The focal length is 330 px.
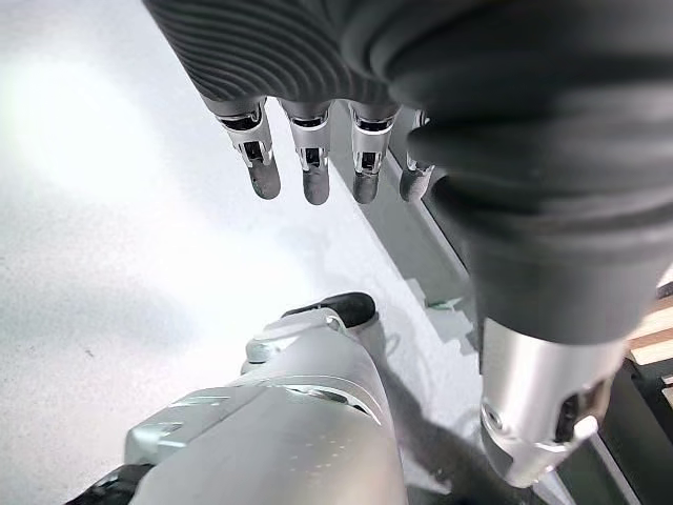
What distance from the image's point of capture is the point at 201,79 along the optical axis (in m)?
0.088

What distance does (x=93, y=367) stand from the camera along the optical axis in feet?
2.072

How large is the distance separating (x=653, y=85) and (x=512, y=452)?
0.289 feet

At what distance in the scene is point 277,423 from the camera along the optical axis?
0.132 meters

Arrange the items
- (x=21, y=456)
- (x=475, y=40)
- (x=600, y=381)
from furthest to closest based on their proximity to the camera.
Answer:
(x=21, y=456) → (x=600, y=381) → (x=475, y=40)

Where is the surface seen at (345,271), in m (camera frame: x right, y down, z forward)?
(0.002, 0.001, 0.687)

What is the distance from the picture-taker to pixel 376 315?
680 millimetres

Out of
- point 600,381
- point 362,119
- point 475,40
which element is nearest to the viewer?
point 475,40

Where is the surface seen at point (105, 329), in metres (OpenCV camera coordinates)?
(-0.464, 0.113, 0.644)

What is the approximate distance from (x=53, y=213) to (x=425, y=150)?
2.858ft

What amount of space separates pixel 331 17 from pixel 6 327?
0.881 metres

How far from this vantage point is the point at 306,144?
15.7 centimetres

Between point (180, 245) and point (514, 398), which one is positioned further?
point (180, 245)

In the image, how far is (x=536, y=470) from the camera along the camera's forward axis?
0.092 metres

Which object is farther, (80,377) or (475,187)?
(80,377)

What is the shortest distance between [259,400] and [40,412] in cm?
73.2

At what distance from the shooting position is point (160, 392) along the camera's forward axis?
0.632 metres

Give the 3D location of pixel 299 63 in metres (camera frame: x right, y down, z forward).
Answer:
(-0.010, -0.047, 0.075)

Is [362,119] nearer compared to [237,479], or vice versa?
[237,479]

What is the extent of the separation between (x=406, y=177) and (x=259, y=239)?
0.564 m

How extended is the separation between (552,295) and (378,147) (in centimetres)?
11.7

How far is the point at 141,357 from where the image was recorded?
64.0 centimetres

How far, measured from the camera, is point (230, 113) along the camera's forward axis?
11.3 cm
